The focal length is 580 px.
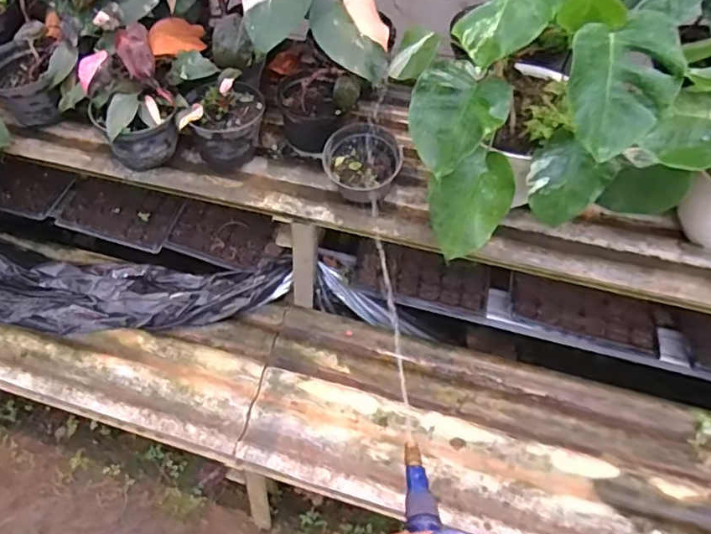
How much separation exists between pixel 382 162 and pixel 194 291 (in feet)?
1.696

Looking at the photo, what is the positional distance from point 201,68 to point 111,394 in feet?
2.154

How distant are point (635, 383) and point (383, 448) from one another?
3.241 ft

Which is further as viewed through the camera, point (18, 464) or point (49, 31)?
point (18, 464)

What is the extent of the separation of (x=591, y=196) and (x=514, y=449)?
499mm

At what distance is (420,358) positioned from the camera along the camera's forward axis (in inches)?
47.68

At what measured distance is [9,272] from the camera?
1.252 metres

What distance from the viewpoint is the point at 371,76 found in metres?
0.898

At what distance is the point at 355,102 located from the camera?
1032mm

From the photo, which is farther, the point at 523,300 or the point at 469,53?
the point at 523,300

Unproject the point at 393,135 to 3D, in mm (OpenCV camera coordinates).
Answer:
(62, -227, 996)

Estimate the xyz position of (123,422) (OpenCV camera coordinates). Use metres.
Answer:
(-0.450, 0.300, 1.104)

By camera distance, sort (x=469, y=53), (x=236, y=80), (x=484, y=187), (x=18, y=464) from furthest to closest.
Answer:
(x=18, y=464) → (x=236, y=80) → (x=484, y=187) → (x=469, y=53)

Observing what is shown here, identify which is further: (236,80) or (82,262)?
(82,262)

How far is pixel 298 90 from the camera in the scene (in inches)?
44.07

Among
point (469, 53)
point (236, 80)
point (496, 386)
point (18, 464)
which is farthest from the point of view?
point (18, 464)

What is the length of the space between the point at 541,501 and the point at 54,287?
41.28 inches

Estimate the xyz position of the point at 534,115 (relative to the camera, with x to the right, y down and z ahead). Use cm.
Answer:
(28.9, -25.3, 98.8)

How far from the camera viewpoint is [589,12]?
32.09 inches

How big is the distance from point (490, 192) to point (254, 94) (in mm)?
476

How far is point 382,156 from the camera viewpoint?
1015 millimetres

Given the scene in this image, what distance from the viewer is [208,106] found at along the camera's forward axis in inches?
40.95

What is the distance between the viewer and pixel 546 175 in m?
0.886
